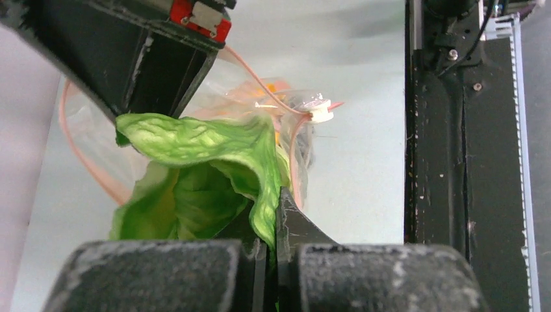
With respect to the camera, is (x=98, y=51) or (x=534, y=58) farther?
(x=534, y=58)

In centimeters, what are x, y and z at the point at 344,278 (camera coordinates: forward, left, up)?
(3.1, -0.8, -1.4)

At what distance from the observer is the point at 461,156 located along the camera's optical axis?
1.205 ft

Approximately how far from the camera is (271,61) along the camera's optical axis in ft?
1.553

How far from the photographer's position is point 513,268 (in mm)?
331

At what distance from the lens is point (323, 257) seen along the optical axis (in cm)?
3.3

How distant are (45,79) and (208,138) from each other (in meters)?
0.704

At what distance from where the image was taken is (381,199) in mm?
390

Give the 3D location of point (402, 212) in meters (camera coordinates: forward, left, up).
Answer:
(0.379, -0.170, -0.077)

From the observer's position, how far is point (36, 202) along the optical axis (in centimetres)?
56.9

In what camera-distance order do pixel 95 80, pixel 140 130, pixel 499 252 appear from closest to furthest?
1. pixel 140 130
2. pixel 95 80
3. pixel 499 252

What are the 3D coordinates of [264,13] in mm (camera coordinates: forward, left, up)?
(494, 23, 252)

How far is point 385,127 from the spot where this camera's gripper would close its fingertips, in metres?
0.306

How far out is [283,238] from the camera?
0.257 ft

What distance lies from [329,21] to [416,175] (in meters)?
0.280

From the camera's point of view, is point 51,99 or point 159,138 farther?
point 51,99

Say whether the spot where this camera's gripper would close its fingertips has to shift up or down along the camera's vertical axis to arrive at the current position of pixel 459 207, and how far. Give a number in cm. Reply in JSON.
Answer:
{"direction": "down", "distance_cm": 4.7}

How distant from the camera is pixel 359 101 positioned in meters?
0.421

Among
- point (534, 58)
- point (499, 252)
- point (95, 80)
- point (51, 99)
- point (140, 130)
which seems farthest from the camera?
point (51, 99)

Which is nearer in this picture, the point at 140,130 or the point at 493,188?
the point at 140,130

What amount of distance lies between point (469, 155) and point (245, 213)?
0.372 metres

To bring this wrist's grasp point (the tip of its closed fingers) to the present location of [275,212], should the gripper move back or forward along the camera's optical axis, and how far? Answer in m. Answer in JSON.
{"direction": "back", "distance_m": 0.045}

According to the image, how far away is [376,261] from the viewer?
33 millimetres

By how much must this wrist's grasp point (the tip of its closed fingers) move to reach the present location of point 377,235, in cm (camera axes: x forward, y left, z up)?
(23.4, -13.9, -9.0)

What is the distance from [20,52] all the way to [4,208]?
0.310 metres

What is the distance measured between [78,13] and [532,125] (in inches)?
18.45

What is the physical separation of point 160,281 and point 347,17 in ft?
1.635
